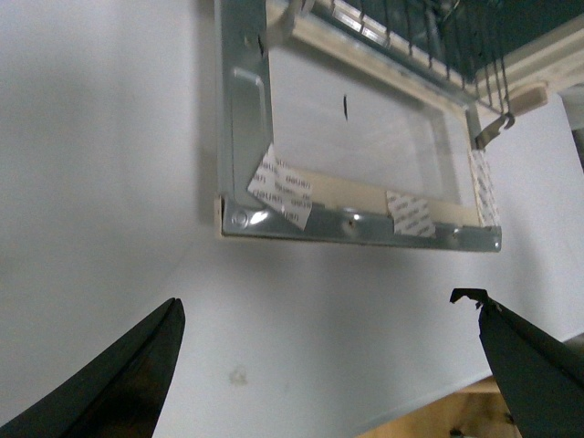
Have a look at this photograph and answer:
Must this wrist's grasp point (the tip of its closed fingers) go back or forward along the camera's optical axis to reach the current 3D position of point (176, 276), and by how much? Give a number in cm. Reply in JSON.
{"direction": "forward", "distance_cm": 7.2}

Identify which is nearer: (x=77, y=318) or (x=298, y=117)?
(x=77, y=318)

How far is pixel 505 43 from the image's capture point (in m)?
0.32

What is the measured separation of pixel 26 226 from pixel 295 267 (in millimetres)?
133

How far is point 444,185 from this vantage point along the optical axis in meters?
0.36

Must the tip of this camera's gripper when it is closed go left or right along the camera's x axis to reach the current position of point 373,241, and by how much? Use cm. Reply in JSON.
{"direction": "right", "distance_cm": 3.8}

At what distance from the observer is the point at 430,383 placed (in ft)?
0.91

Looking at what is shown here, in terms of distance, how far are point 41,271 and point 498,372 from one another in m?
0.16

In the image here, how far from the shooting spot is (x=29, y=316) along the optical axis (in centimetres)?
13.8

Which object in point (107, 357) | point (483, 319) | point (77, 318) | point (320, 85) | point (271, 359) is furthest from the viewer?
point (320, 85)

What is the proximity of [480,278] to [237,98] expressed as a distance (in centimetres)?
31.0

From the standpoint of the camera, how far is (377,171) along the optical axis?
0.952ft

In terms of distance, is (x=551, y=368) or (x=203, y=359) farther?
(x=203, y=359)

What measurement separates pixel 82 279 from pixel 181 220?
0.05 meters

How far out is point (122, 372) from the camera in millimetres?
71

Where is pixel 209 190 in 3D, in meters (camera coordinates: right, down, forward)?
(-0.043, -0.018, 0.193)

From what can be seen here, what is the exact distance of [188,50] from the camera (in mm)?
215

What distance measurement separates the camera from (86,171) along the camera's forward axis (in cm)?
16.4

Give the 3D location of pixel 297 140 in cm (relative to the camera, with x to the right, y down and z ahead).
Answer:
(0.4, -5.5, 24.0)

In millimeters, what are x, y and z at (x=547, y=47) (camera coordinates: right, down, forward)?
(206, -142, 290)

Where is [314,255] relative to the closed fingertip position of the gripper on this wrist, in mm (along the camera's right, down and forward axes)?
(5, -2, 126)

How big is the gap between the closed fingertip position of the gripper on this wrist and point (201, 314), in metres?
0.10

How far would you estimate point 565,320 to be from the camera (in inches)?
19.51

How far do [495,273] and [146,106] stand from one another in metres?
0.38

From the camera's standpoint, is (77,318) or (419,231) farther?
(419,231)

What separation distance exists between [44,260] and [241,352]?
0.10 m

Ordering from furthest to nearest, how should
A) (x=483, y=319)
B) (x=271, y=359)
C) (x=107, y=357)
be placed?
1. (x=271, y=359)
2. (x=483, y=319)
3. (x=107, y=357)
